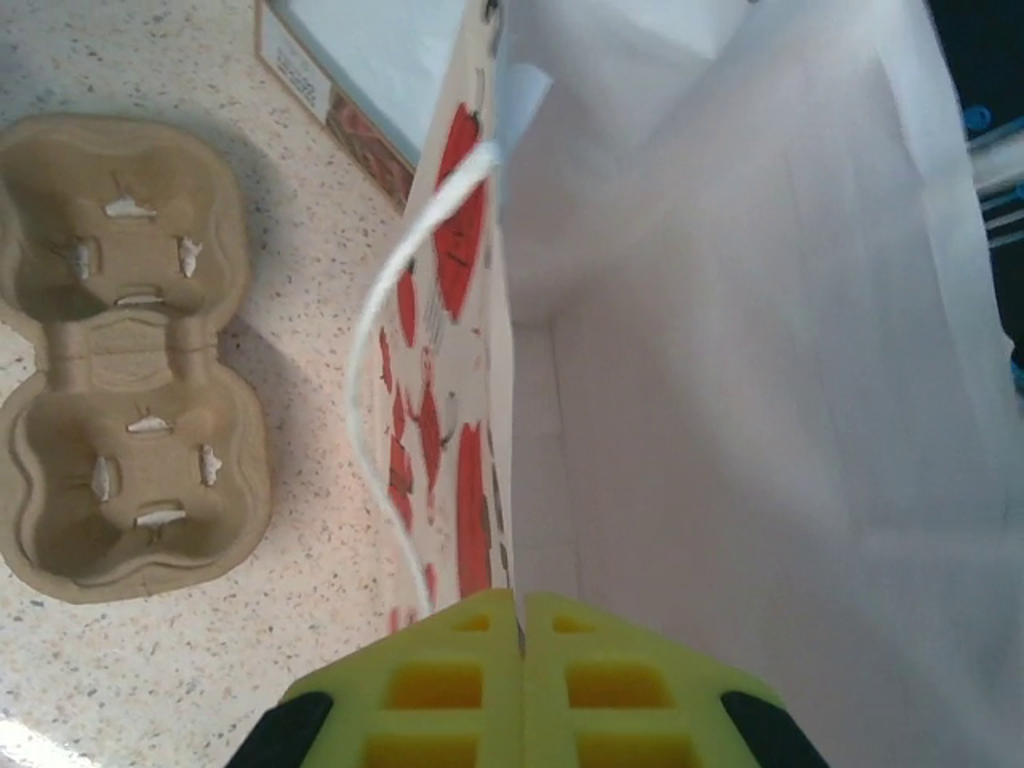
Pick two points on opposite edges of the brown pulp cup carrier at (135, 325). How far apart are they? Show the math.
True span ≈ 21.1 cm
Endpoints: (135, 122), (135, 596)
Span in pixels = 596 - 122 = 474 px
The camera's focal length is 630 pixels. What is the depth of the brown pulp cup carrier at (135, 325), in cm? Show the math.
Distance = focal length · true span / span in pixels = 630 · 21.1 / 474 = 28.0 cm
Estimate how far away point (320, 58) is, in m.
0.31
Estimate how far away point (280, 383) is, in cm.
33.6
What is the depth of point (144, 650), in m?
0.30
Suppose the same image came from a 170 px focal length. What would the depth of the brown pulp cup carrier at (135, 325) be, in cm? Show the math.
Distance = focal length · true span / span in pixels = 170 · 21.1 / 474 = 7.6 cm
